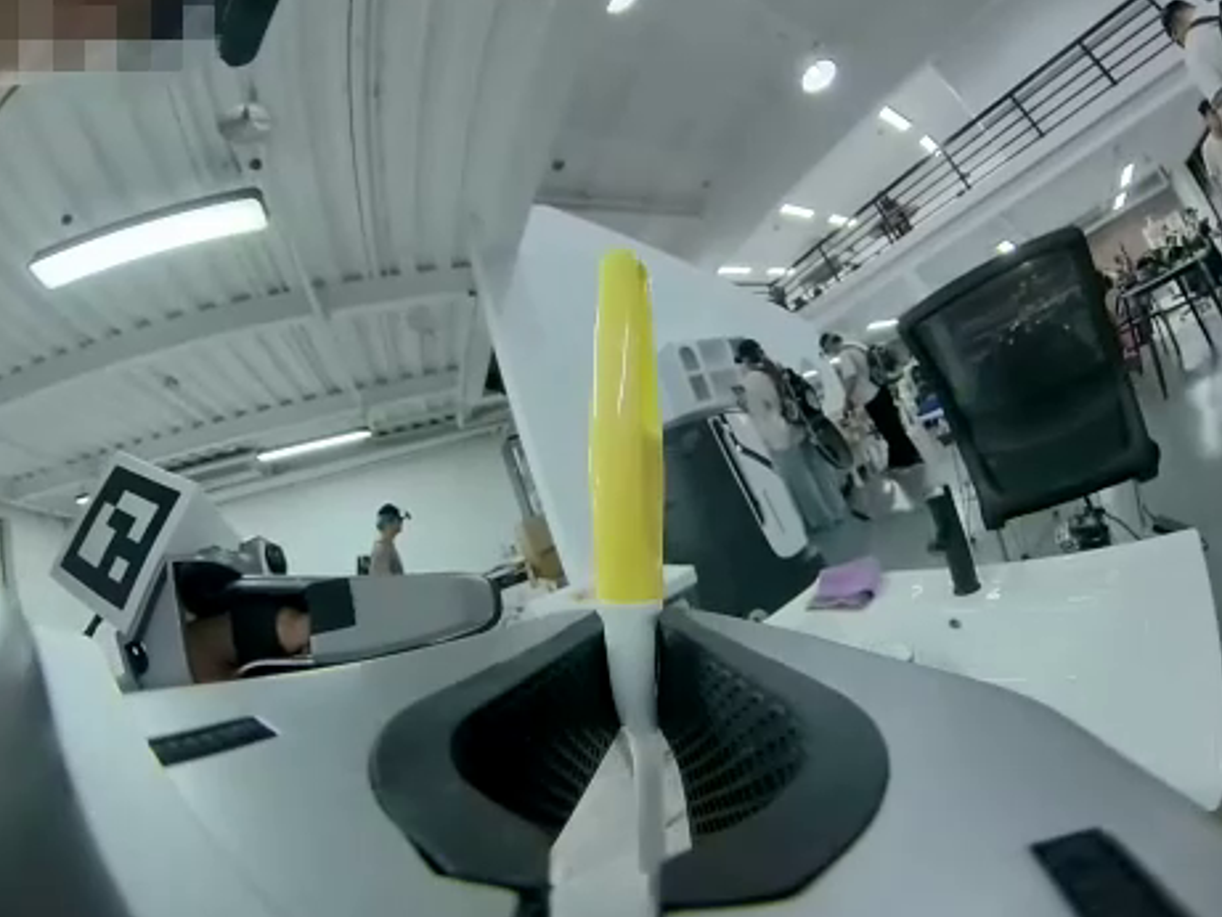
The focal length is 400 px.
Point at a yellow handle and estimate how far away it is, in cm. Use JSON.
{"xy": [624, 451], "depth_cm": 8.7}
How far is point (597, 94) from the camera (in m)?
4.07
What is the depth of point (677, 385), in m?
3.33
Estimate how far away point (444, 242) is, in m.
2.22
